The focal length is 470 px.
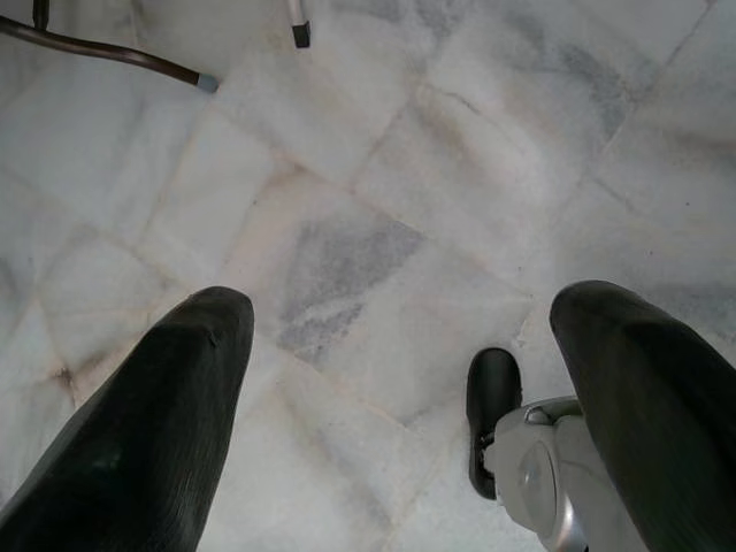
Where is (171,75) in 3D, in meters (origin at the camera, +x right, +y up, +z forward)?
(-0.299, 0.300, 0.696)

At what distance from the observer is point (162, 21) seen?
2.534 ft

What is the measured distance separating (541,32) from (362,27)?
0.262m

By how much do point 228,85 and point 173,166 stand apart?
0.152 m

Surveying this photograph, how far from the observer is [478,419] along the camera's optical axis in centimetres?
59.9

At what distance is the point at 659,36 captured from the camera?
65.7cm

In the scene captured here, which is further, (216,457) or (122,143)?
(122,143)

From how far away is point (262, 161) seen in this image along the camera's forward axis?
27.87 inches

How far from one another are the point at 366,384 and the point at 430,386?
0.089 metres

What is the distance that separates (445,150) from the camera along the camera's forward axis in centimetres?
67.7

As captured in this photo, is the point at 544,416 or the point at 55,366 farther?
the point at 55,366

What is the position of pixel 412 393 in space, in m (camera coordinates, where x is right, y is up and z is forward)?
(0.055, -0.162, 0.650)

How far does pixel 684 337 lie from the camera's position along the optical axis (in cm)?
7.1

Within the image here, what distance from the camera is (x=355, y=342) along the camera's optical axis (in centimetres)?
66.5

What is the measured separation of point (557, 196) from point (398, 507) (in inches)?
18.97

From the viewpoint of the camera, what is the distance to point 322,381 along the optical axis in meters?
0.666

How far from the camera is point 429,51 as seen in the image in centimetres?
69.4

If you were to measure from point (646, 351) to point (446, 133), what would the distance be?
2.131ft

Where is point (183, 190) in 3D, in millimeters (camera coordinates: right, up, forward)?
(-291, 133, 722)

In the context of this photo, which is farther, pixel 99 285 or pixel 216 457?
pixel 99 285

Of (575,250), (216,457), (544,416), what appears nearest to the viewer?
(216,457)

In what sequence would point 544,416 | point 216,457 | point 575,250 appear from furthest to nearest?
point 575,250 → point 544,416 → point 216,457

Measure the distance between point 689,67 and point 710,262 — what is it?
0.273 m
